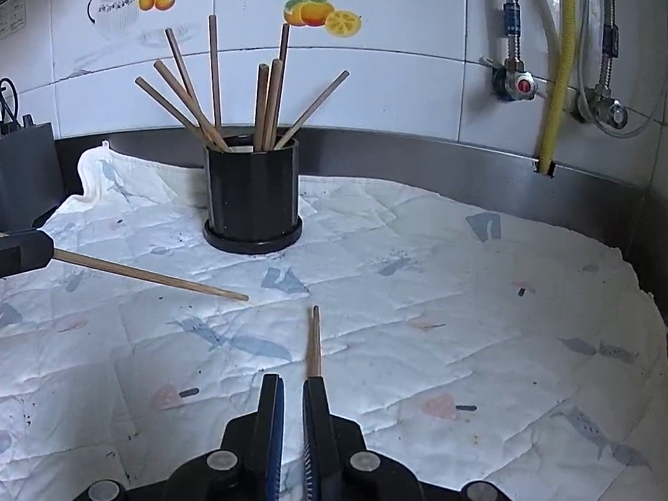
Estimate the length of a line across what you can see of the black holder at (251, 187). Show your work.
Real size ≈ 10.8 cm
Opposite edges: (252, 254), (254, 152)
Size in pixels = √((254 - 252)² + (254 - 152)²) = 102 px
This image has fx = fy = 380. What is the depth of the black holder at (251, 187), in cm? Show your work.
Depth = focal length × real size / size in pixels = 380 × 10.8 / 102 = 40.2 cm
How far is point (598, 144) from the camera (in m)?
0.366
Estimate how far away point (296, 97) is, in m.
0.463
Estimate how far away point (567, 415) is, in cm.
20.2
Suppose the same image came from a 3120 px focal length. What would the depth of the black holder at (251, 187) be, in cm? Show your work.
Depth = focal length × real size / size in pixels = 3120 × 10.8 / 102 = 330.4 cm
